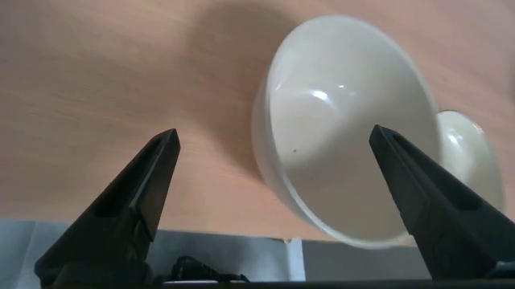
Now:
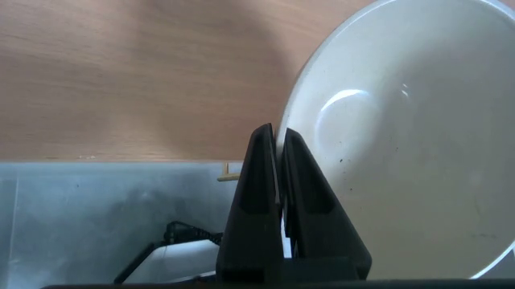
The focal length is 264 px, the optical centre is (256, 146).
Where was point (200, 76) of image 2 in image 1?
[237, 146]
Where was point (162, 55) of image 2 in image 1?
[204, 123]
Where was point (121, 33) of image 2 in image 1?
[168, 100]
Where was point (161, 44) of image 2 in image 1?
[204, 112]
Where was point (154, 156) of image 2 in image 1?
[179, 227]
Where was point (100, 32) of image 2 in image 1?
[150, 98]
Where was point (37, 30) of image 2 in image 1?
[93, 94]
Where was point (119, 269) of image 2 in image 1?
out of view
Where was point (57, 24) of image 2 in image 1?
[112, 89]
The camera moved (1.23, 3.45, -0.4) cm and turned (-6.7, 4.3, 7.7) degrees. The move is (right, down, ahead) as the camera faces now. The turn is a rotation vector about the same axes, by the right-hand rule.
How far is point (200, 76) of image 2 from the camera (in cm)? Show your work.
Same point in image 1: (237, 146)
Lens distortion: small
Without the rotation = (237, 146) rotated by (6.7, -4.3, -7.7) degrees = (215, 119)
Disparity in y = 119 − 76 = 43 px
Pixels from centre = 119 − 146 = -27 px
Depth = (focal length × move down − pixels from centre × move ahead) / disparity = (264 × 3.45 − (-27) × (-0.4)) / 43 = (910.8 − 10.8) / 43 = 900 / 43 = 20.9 cm
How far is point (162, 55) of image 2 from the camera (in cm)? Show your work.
Same point in image 1: (204, 123)
Lens distortion: small
Without the rotation = (204, 123) rotated by (6.7, -4.3, -7.7) degrees = (177, 100)
Disparity in y = 100 − 55 = 45 px
Pixels from centre = 100 − 146 = -46 px
Depth = (focal length × move down − pixels from centre × move ahead) / disparity = (264 × 3.45 − (-46) × (-0.4)) / 45 = (910.8 − 18.4) / 45 = 892.4 / 45 = 19.8 cm
